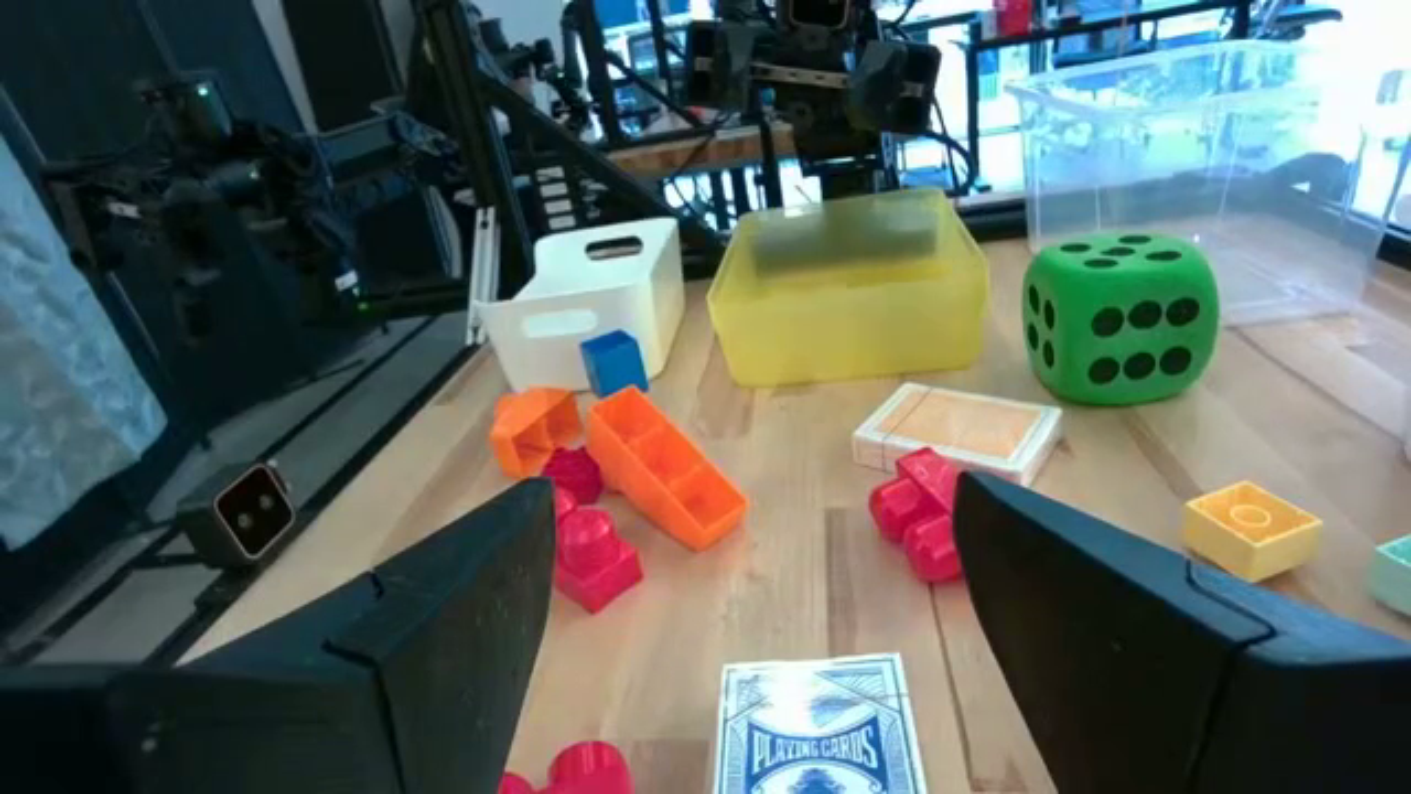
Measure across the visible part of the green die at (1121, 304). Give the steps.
Actual span ≈ 9.8 cm
Edge pixels: (1121, 234), (1121, 404)
Span in pixels = 404 - 234 = 170 px
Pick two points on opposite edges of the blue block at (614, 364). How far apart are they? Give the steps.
Actual span ≈ 3.6 cm
Edge pixels: (586, 372), (640, 358)
Span in pixels = sqrt((640 - 586)^2 + (372 - 358)^2) = 56 px
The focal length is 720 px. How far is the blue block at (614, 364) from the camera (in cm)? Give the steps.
Depth = focal length * actual span / span in pixels = 720 * 3.6 / 56 = 46.3 cm
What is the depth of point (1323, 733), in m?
0.051
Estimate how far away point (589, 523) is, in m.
0.333
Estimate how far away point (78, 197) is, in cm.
64.1
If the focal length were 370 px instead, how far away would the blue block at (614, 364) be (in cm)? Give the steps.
Depth = focal length * actual span / span in pixels = 370 * 3.6 / 56 = 23.8 cm
